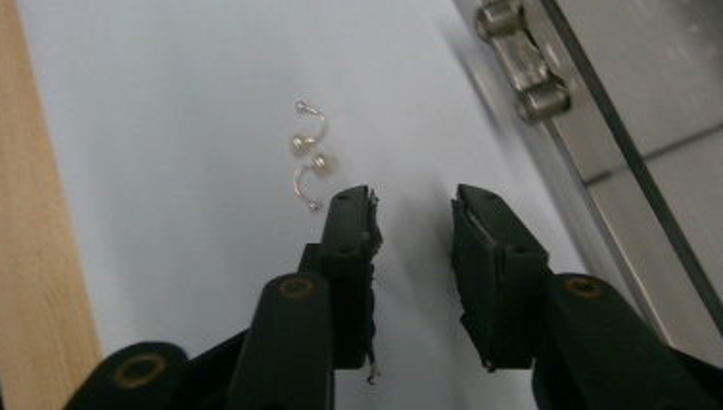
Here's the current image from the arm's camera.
In the real scene, the point at (144,25) and the point at (612,45) are separated by 14.8 cm, point to point.
The depth at the point at (401,253) is 11.9 cm.
Looking at the point at (612,45) and the point at (68,276), the camera sits closer to the point at (612,45).
From the viewpoint of this photo, the point at (536,112) is 10.1 cm away.
From where the picture was taken, the point at (144,25) is about 13.9 cm away.
The point at (121,156) sits 13.4 cm from the camera.
The distance between the camera and the point at (399,77) comes out to 12.6 cm.
